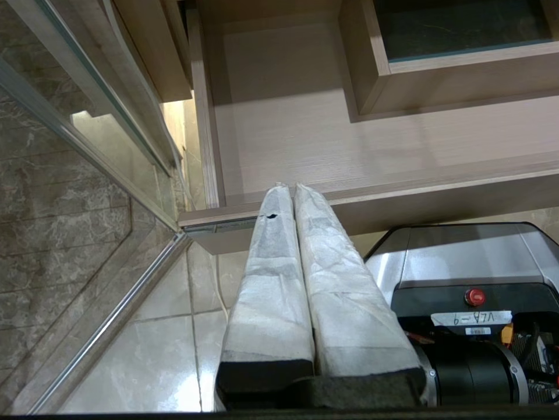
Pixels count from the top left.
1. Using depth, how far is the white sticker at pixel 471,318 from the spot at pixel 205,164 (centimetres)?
~45.2 cm
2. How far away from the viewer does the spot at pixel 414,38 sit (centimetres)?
~71.8 cm
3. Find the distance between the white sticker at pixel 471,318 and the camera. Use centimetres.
~57.8 cm
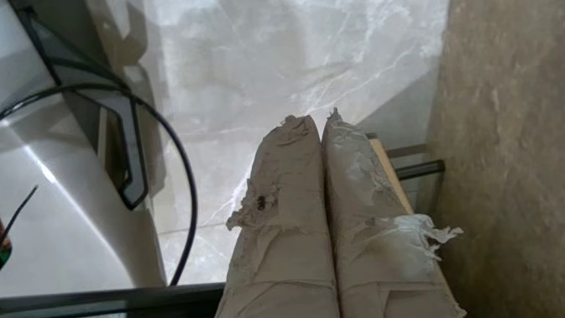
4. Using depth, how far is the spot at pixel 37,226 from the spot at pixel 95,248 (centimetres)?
~5.3 cm
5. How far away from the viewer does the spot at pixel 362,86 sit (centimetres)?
~71.9 cm
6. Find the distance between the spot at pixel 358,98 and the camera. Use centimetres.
~73.1 cm
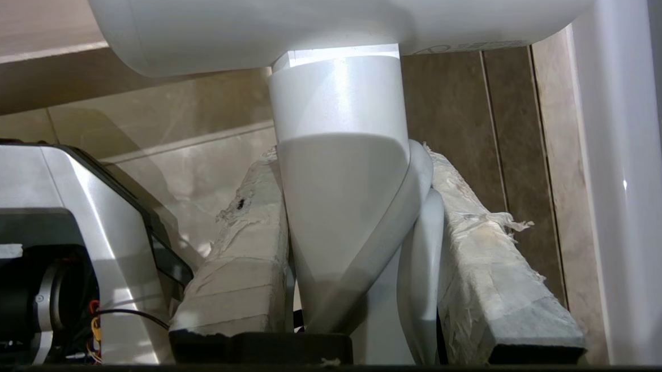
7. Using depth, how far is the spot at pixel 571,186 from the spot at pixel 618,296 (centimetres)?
~11.9 cm
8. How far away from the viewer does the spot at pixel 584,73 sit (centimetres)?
~34.1 cm
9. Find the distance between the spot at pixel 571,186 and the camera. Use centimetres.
~35.7 cm
